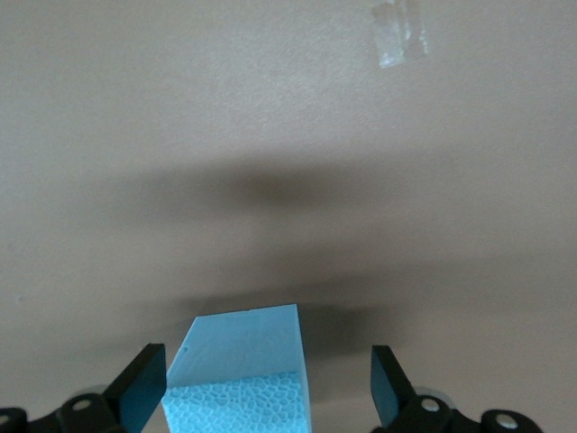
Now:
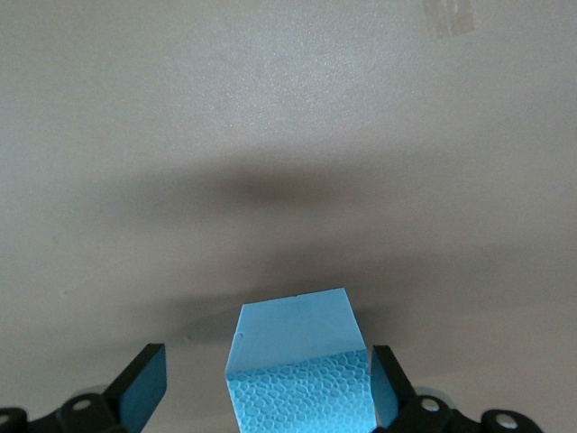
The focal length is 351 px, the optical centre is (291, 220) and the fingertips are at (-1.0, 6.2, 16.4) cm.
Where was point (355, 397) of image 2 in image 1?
[288, 417]
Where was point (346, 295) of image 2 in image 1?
[297, 312]
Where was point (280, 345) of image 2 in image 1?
[220, 360]
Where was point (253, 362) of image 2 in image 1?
[189, 378]
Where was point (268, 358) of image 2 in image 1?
[204, 375]
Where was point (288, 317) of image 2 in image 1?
[235, 331]
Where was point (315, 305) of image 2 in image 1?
[263, 321]
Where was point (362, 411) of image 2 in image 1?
[295, 430]
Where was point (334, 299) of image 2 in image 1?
[282, 316]
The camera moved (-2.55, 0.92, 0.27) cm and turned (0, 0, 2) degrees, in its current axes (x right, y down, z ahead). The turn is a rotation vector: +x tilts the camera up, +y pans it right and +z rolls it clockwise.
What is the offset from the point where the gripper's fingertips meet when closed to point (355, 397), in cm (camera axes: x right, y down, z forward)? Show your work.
Match in image 1: (288, 417)
Lens distortion: small
With the camera's turn undone = (288, 417) rotated by (0, 0, -2) degrees = (295, 417)
Parallax in x = 295 - 355 = -60 px
Pixels from centre = 295 - 291 = 4 px
Depth = (focal length * move right - pixels from centre * move ahead) / parallax = (351 * (-2.55) - 4 * 0.27) / (-60) = (-895.05 - 1.08) / (-60) = -896.13 / (-60) = 14.9 cm
Right of the camera = (x - centre x) * depth / focal length = (355 - 291) * 14.9 / 351 = 2.7 cm
Down from the camera = (y - centre y) * depth / focal length = (397 - 220) * 14.9 / 351 = 7.5 cm
Offset = (right, down, depth) - fingertips = (2.7, 7.5, 14.9) - (-1.0, 6.2, 16.4) = (3.7, 1.3, -1.5) cm
Between the fingers? maybe
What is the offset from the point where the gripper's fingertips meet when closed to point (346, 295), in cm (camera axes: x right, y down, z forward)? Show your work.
Match in image 1: (297, 312)
Lens distortion: small
With the camera's turn undone = (297, 312) rotated by (0, 0, -2) degrees = (300, 312)
Parallax in x = 300 - 346 = -46 px
Pixels from centre = 300 - 291 = 9 px
Depth = (focal length * move right - pixels from centre * move ahead) / parallax = (351 * (-2.55) - 9 * 0.27) / (-46) = (-895.05 - 2.43) / (-46) = -897.48 / (-46) = 19.5 cm
Right of the camera = (x - centre x) * depth / focal length = (346 - 291) * 19.5 / 351 = 3.1 cm
Down from the camera = (y - centre y) * depth / focal length = (295 - 220) * 19.5 / 351 = 4.2 cm
Offset = (right, down, depth) - fingertips = (3.1, 4.2, 19.5) - (-1.0, 6.2, 16.4) = (4.1, -2.0, 3.1) cm
Between the fingers? no
